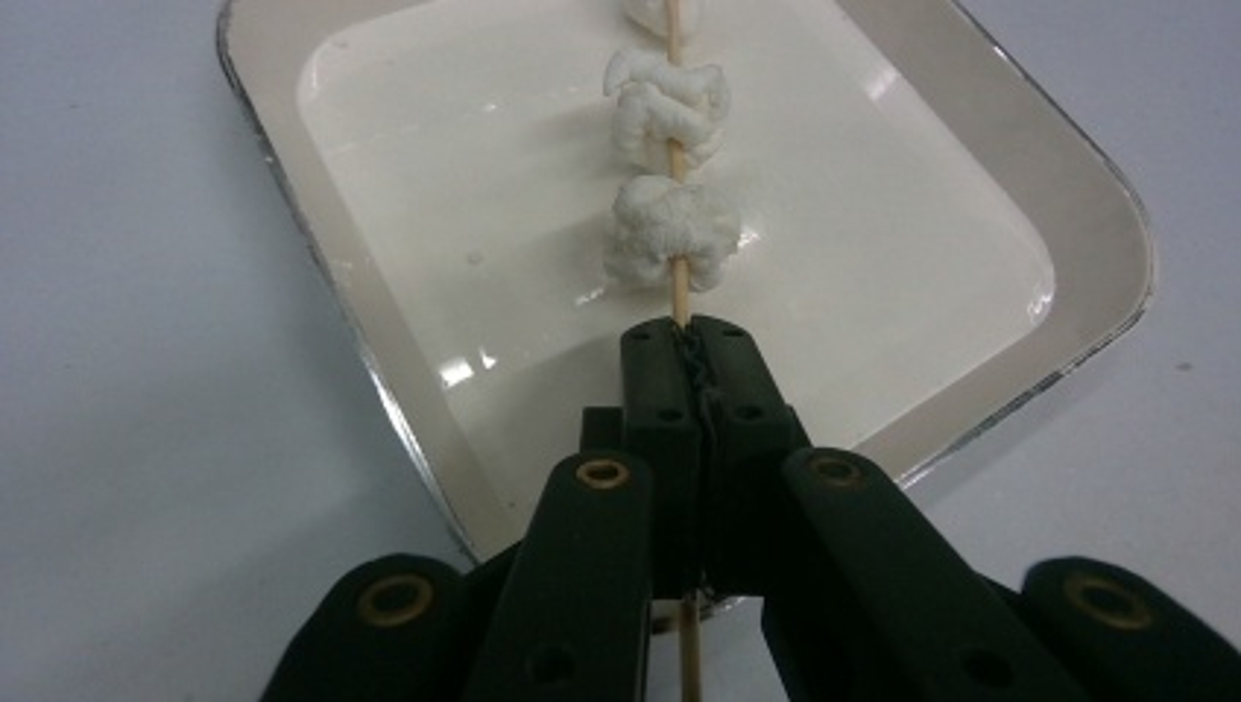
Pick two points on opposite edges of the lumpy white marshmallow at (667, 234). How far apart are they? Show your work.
Actual size ≈ 1.9 cm
Edge pixels: (616, 225), (736, 247)
Apparent size = √((736 − 616)² + (247 − 225)²) = 122 px
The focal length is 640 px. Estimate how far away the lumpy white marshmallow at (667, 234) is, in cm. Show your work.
Depth = focal length × actual size ÷ apparent size = 640 × 1.9 ÷ 122 = 10.0 cm
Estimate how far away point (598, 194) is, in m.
0.136
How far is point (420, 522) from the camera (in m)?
0.108
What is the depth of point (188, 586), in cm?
10.0
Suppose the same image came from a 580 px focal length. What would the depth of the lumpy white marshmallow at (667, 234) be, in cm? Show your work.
Depth = focal length × actual size ÷ apparent size = 580 × 1.9 ÷ 122 = 9.0 cm
